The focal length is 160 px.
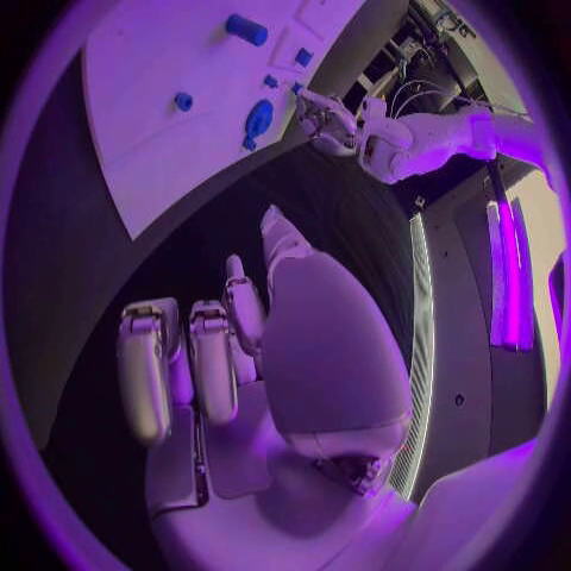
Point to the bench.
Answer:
(133, 133)

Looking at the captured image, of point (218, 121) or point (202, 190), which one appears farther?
point (202, 190)

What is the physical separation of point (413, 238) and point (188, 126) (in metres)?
2.806

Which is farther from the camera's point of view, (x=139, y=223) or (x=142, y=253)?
(x=142, y=253)

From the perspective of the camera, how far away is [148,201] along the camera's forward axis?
153 mm

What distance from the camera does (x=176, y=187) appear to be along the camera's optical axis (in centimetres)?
18.8

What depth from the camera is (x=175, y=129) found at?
4.72 inches

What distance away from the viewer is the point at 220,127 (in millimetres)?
178

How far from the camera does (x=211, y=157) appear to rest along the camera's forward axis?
8.27 inches

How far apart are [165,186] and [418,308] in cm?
217.4

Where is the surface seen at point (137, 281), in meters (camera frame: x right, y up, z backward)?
(-0.256, 0.004, -0.218)

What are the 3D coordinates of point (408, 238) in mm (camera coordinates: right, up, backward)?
(1822, 519, -1822)

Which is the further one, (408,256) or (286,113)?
(408,256)

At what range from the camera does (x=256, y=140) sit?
28.3cm

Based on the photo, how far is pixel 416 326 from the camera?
135.9 cm

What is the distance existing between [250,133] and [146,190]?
0.603 ft

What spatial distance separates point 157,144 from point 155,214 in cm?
9.2

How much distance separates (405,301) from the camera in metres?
1.330
